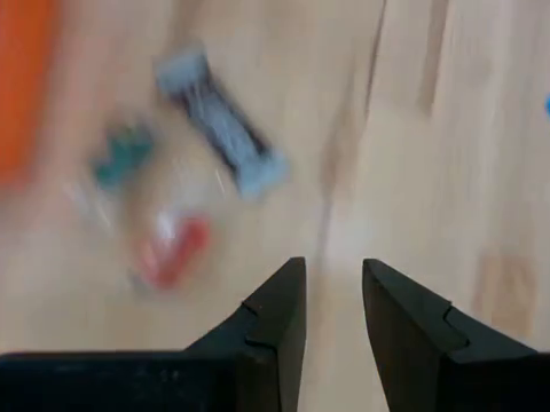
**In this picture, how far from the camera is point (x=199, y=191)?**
9 in.

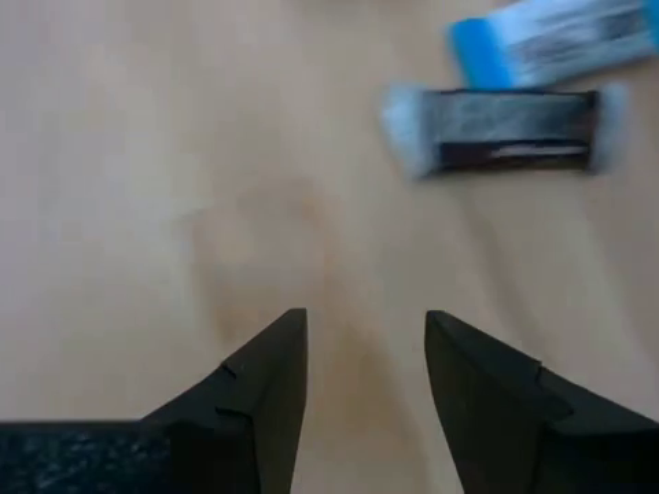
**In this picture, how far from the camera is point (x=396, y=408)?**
5 in.

